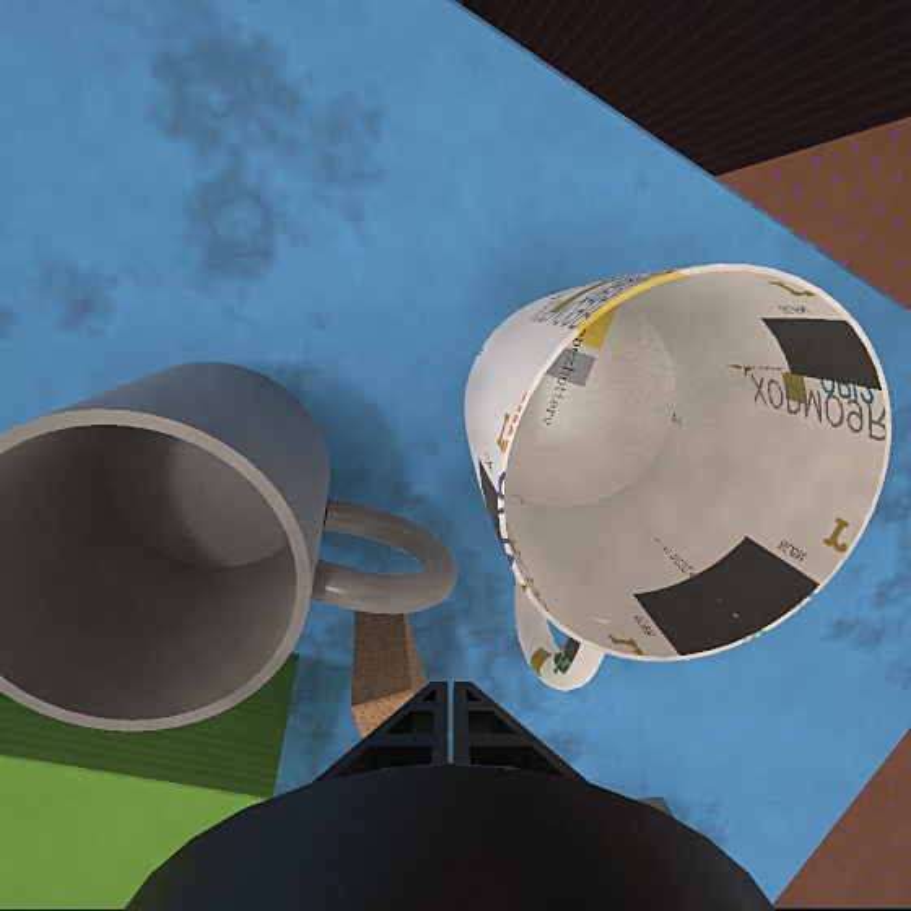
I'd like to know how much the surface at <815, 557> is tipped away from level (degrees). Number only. 89
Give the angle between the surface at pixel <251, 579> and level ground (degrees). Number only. 89
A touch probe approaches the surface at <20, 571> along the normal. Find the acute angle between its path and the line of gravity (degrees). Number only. 90
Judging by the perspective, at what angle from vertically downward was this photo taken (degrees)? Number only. 19
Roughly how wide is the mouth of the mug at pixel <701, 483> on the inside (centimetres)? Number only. 9
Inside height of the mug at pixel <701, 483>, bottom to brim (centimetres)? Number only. 8
